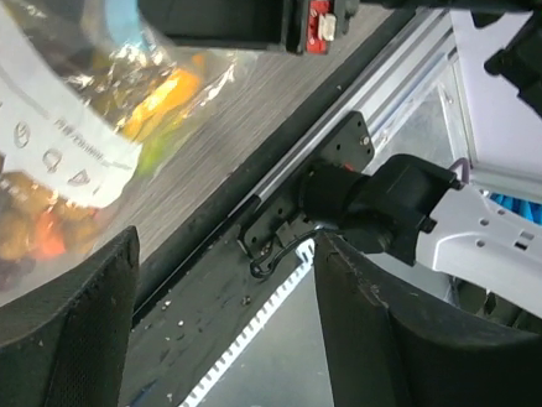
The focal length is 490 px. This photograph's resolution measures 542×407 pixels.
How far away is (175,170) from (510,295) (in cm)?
27.4

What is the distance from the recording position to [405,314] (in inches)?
3.31

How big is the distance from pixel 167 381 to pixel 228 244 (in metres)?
0.14

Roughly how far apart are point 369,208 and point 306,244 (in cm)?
13.6

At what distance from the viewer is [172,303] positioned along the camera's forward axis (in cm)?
43.5

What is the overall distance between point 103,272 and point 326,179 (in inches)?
15.30

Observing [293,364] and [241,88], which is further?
[293,364]

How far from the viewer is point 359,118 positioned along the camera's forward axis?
53.7 centimetres

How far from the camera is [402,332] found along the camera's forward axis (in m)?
0.08

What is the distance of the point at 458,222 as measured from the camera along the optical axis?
1.270 ft

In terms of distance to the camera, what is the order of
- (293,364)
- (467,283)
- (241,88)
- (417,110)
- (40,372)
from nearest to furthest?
(40,372) < (241,88) < (293,364) < (417,110) < (467,283)

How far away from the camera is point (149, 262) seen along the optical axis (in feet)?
1.37

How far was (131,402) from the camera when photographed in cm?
43.2

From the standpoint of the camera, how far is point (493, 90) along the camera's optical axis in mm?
670

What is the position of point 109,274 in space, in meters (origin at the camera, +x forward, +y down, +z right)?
(0.107, 0.016, -0.036)

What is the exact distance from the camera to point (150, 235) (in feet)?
1.31

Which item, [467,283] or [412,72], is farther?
[467,283]

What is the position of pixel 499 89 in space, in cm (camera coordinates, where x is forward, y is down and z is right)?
(66.3, -15.4, 30.8)

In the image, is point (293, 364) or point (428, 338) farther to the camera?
point (293, 364)

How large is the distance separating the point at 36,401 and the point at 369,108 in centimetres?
53.1

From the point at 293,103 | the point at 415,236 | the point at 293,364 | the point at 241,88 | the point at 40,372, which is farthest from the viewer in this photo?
the point at 293,364

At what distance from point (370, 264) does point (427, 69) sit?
56.4 cm

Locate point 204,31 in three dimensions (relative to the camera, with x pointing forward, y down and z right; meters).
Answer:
(0.197, -0.072, -0.028)
